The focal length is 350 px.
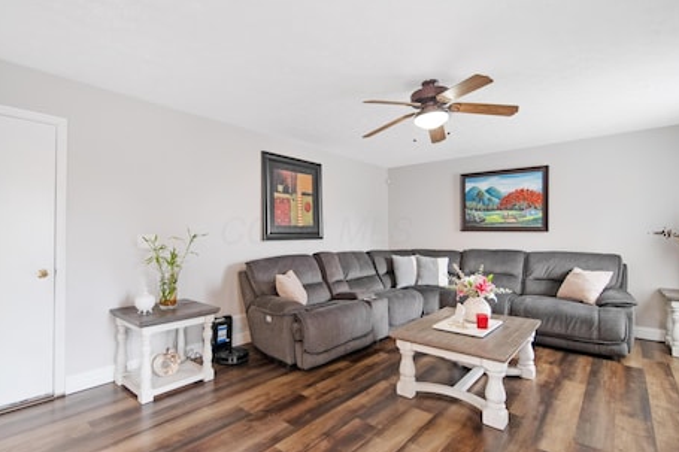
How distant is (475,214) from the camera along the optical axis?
529 centimetres

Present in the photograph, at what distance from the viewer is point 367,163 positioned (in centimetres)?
575

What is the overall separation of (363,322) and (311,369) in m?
0.69

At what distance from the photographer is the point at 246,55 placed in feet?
7.58

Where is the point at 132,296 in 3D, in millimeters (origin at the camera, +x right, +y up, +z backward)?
(-1795, -602, -2865)

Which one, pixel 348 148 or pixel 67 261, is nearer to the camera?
pixel 67 261

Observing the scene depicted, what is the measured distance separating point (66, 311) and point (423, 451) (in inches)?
104

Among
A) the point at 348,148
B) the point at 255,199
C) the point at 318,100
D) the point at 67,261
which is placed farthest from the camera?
the point at 348,148

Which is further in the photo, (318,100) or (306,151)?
(306,151)

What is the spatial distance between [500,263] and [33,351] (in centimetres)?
500

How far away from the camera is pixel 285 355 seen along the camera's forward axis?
3.02 metres

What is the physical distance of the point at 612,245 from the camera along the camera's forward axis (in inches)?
174

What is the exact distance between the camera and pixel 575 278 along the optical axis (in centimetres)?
400

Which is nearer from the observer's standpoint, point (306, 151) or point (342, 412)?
point (342, 412)

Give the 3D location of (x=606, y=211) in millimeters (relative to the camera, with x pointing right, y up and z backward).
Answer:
(3204, 180, -4458)

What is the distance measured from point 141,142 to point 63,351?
1.78 meters

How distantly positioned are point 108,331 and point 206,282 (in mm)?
948

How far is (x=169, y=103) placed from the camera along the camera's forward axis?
308 centimetres

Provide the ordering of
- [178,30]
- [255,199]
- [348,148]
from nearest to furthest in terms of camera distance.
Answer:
[178,30] < [255,199] < [348,148]

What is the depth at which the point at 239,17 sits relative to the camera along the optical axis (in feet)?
6.20

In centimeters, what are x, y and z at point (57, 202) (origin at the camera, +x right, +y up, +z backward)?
(-212, 18, -246)

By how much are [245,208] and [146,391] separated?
2034 mm

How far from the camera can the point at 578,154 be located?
4.61 metres
